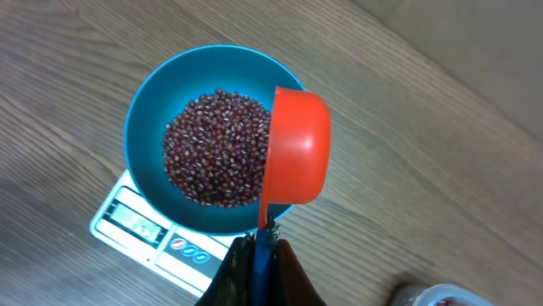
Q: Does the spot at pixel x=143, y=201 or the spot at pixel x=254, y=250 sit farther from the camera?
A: the spot at pixel x=143, y=201
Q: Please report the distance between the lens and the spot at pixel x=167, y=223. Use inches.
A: 11.6 inches
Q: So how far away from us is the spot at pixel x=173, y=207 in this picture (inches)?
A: 9.7 inches
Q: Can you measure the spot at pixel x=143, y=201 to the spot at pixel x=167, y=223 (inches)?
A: 1.4 inches
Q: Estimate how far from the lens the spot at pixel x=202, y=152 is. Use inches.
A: 10.8 inches
